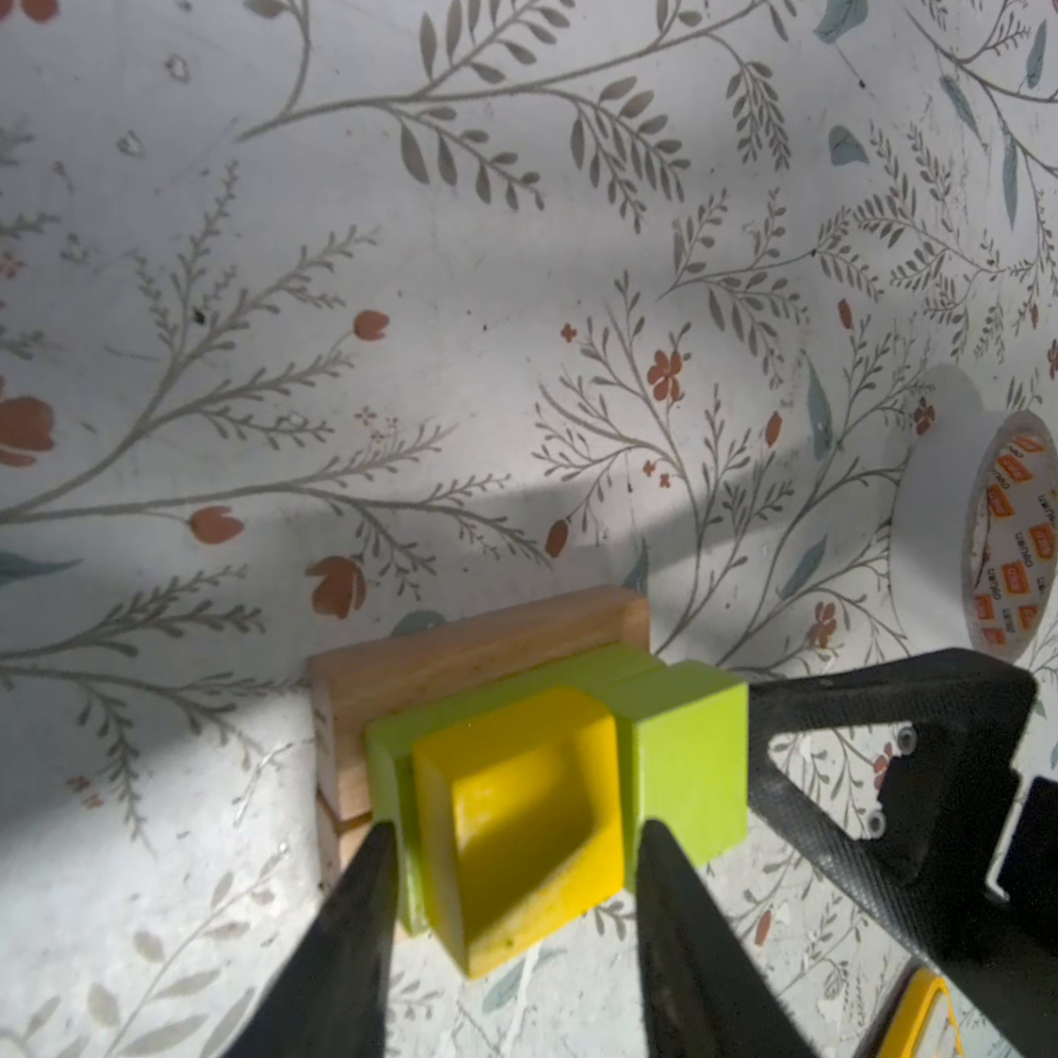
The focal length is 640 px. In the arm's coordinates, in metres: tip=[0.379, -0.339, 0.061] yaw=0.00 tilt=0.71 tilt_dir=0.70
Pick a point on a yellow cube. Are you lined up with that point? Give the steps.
Yellow cube: pixel (521, 813)
Spot straight below the gripper: (510, 865)
Offset right in the image ≈ 0.001 m
Offset up in the image ≈ 0.008 m
Image right, in the arm's axes = (cos(yaw), sin(yaw)) = (cos(0.00), sin(0.00)) = (1.000, 0.000)
Image up, in the arm's axes = (-sin(yaw), cos(yaw)) = (0.000, 1.000)
Move = offset right × image right + offset up × image up = 0.001 × (1.000, 0.000) + 0.008 × (0.000, 1.000) = (0.001, 0.008) m
New position = tip + move = (0.379, -0.339) + (0.001, 0.008) = (0.380, -0.331) m
Distance to move = √(0.001² + 0.008²) = 0.008 m
Lined up (within 0.02 m)? 0.008 < 0.02, so yes
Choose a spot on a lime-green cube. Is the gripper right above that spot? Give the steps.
Lime-green cube: pixel (689, 754)
Spot straight below the gripper: (510, 865)
Offset right in the image ≈ 0.037 m
Offset up in the image ≈ 0.008 m
Image right, in the arm's axes = (cos(yaw), sin(yaw)) = (cos(0.00), sin(0.00)) = (1.000, 0.000)
Image up, in the arm's axes = (-sin(yaw), cos(yaw)) = (0.000, 1.000)
Move = offset right × image right + offset up × image up = 0.037 × (1.000, 0.000) + 0.008 × (0.000, 1.000) = (0.037, 0.008) m
New position = tip + move = (0.379, -0.339) + (0.037, 0.008) = (0.416, -0.331) m
Distance to move = √(0.037² + 0.008²) = 0.038 m
Lined up (within 0.02 m)? 0.038 ≥ 0.02, so no
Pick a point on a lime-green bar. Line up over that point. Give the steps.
Lime-green bar: pixel (388, 764)
Spot straight below the gripper: (510, 865)
Offset right in the image ≈ -0.012 m
Offset up in the image ≈ 0.011 m
Image right, in the arm's axes = (cos(yaw), sin(yaw)) = (cos(0.00), sin(0.00)) = (1.000, 0.000)
Image up, in the arm's axes = (-sin(yaw), cos(yaw)) = (0.000, 1.000)
Move = offset right × image right + offset up × image up = -0.012 × (1.000, 0.000) + 0.011 × (0.000, 1.000) = (-0.012, 0.011) m
New position = tip + move = (0.379, -0.339) + (-0.012, 0.011) = (0.367, -0.328) m
Distance to move = √((-0.012)² + 0.011²) = 0.016 m
Lined up already (within 0.02 m)? 0.016 < 0.02, so yes
